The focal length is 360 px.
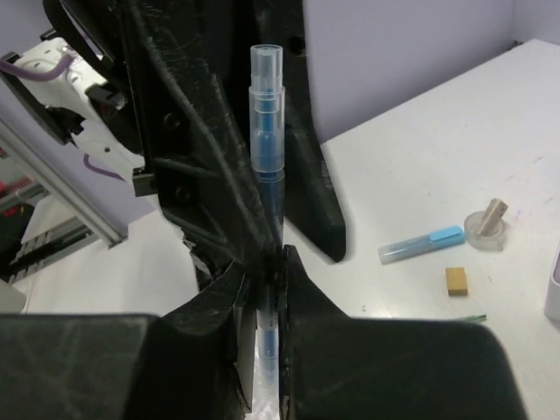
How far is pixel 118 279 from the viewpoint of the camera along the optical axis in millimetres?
692

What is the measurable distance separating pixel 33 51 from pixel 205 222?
38.4 centimetres

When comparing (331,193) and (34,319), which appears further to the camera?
(331,193)

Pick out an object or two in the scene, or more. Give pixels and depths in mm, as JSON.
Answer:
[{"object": "blue highlighter", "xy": [422, 244], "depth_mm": 491}, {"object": "tan eraser", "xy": [455, 280], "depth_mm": 437}, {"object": "tape roll", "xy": [487, 225], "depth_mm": 456}]

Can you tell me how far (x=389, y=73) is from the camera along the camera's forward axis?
76.7 centimetres

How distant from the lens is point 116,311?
634 millimetres

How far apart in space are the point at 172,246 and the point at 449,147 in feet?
1.797

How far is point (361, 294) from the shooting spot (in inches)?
19.08

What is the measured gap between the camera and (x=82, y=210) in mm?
736

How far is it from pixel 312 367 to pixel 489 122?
2.368 feet

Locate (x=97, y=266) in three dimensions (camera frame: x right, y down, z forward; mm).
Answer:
(-385, 120, 745)

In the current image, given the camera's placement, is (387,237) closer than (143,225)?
Yes

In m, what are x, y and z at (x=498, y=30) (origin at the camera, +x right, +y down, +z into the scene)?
(0.492, -0.406, 0.782)

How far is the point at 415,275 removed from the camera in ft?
1.560

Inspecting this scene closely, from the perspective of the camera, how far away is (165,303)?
60.5 centimetres

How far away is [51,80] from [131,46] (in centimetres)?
30.3

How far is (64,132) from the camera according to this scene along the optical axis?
0.443m
